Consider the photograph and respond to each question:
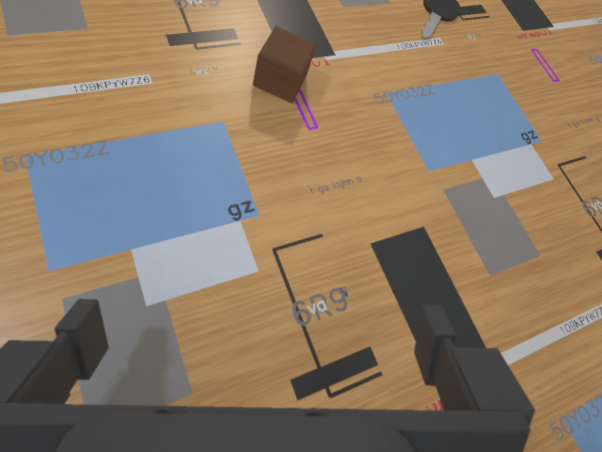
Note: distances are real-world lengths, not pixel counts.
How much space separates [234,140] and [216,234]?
0.055m

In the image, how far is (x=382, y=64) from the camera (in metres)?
0.274

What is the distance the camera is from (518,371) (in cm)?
20.8

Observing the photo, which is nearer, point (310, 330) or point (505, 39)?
point (310, 330)

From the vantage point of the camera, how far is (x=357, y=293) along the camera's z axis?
20.5 centimetres

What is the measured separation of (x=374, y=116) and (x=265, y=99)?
67mm

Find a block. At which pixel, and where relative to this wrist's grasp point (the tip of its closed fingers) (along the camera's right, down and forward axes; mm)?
(283, 64), offset (5, -120, 73)

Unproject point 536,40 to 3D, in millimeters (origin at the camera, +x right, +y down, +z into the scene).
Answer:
(182, -143, 324)

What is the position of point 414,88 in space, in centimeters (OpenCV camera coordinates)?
(7.3, -8.9, 27.2)

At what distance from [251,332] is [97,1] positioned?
0.207m

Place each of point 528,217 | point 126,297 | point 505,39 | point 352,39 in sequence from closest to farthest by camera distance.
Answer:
1. point 126,297
2. point 528,217
3. point 352,39
4. point 505,39

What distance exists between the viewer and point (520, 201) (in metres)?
0.254

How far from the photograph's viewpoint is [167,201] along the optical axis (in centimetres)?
20.2

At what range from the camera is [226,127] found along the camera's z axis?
0.227 meters

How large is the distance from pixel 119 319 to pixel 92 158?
80 millimetres

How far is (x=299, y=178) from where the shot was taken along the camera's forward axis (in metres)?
0.224

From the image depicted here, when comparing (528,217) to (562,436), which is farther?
(528,217)

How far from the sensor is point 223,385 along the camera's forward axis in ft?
0.573

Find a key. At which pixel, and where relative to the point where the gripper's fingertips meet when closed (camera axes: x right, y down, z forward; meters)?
[438, 13], offset (0.114, -0.189, 0.157)
